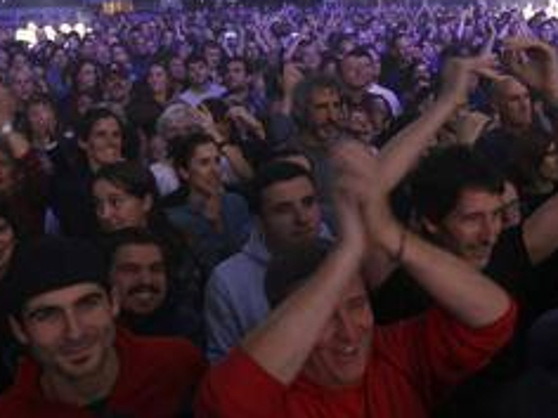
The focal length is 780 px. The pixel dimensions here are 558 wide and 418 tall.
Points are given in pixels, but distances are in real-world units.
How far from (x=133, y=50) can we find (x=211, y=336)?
12.8 metres

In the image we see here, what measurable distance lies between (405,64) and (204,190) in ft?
21.0

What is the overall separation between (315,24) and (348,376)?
16481 mm

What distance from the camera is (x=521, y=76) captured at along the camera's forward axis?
3.04 m

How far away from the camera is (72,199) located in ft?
16.9

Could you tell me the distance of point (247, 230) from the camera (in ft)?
15.1

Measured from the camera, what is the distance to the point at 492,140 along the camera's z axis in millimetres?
4481

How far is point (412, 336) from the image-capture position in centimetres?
216

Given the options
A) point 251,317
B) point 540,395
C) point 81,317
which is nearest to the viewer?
point 540,395

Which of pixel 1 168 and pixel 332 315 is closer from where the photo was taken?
pixel 332 315

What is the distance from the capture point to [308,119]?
5175 millimetres

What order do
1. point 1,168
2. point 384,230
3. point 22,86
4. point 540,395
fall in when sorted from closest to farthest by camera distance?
point 540,395 → point 384,230 → point 1,168 → point 22,86

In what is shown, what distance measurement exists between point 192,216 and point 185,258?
0.45 meters

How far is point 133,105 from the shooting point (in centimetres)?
776

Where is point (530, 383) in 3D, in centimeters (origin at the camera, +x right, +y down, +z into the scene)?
(54, 38, 164)

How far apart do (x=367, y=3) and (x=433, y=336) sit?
1255 inches

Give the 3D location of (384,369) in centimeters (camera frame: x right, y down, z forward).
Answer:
(29, 43, 209)

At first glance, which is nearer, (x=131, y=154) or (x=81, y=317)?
(x=81, y=317)

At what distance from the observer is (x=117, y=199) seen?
12.9 ft

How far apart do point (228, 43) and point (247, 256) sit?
12.8 meters

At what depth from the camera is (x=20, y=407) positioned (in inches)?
95.5

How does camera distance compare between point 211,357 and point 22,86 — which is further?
point 22,86

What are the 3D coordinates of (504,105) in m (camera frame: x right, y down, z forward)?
(1.57, -0.72, 5.21)
